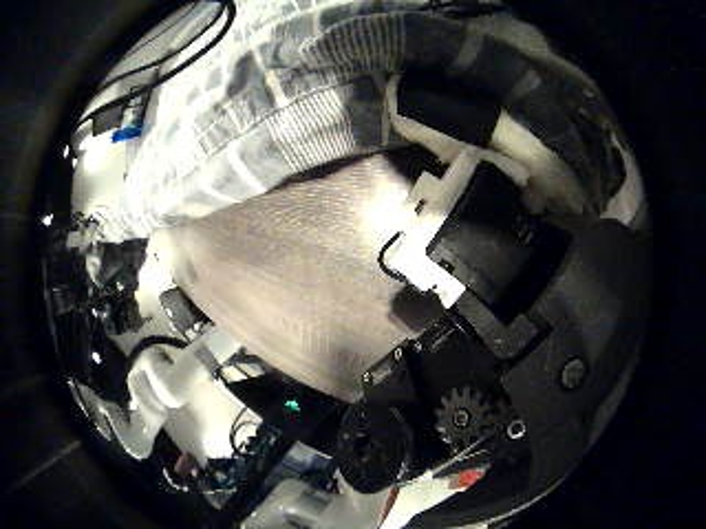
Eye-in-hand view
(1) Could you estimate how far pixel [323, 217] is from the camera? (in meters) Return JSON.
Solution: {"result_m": 0.099}
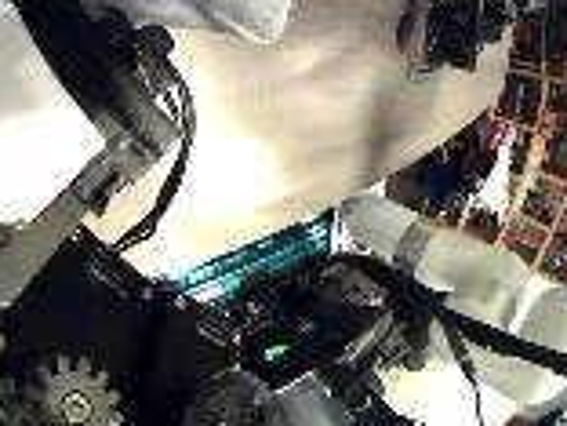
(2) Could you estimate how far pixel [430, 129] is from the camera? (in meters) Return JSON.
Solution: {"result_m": 0.407}
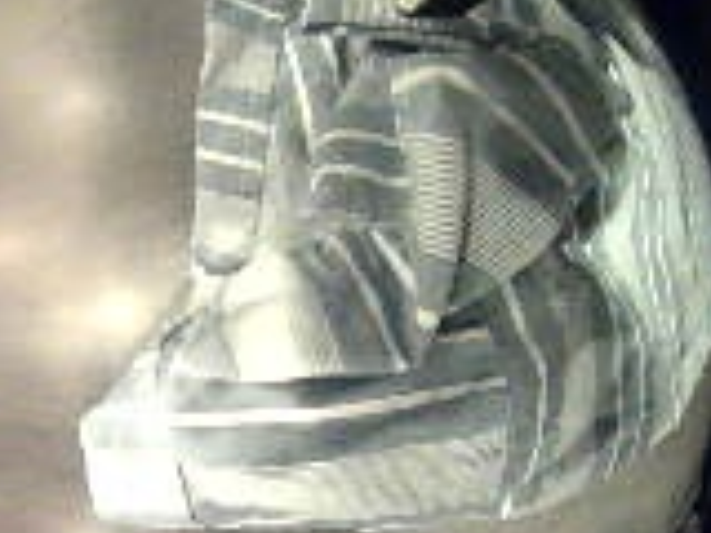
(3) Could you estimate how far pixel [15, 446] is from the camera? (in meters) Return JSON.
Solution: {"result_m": 0.108}
